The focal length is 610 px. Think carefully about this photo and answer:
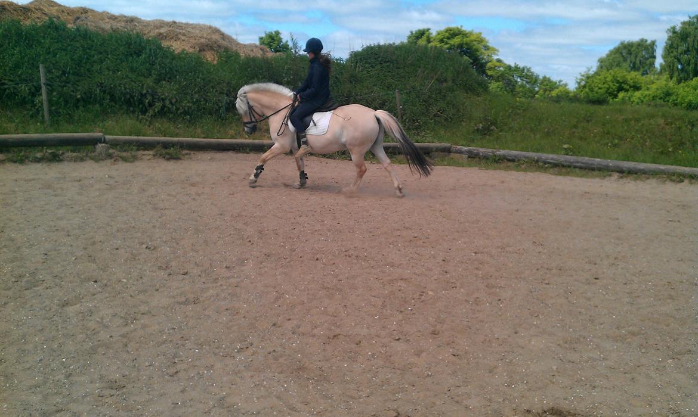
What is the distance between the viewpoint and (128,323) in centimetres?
513

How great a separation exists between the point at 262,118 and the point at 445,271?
16.2 feet

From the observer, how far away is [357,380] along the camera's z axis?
15.1ft

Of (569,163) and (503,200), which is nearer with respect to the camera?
(503,200)

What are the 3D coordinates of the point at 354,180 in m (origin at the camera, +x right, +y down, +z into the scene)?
(0.08, -0.47, 10.11)

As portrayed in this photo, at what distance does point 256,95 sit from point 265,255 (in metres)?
4.07

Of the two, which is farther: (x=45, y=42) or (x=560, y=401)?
(x=45, y=42)

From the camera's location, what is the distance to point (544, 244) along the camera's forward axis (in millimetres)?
7266

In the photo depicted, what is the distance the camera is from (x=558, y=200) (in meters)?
9.55

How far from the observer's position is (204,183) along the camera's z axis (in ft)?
30.9

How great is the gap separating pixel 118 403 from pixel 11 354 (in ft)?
3.71

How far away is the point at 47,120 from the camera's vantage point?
11922mm

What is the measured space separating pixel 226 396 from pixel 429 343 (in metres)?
1.77

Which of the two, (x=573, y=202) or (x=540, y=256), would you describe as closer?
(x=540, y=256)

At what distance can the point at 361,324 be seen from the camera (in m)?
5.32

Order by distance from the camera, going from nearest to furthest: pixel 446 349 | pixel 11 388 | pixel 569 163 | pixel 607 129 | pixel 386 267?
1. pixel 11 388
2. pixel 446 349
3. pixel 386 267
4. pixel 569 163
5. pixel 607 129

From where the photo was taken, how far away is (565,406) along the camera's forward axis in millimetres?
4340

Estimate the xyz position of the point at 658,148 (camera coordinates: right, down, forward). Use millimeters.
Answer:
(7096, -1389, 13930)

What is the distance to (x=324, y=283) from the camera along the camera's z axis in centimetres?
595

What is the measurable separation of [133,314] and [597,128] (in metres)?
13.1

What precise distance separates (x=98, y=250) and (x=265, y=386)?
2893 mm

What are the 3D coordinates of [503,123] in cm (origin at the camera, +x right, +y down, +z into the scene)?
(407, -225, 1595)

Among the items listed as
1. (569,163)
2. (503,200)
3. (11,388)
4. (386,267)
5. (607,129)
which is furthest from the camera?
(607,129)
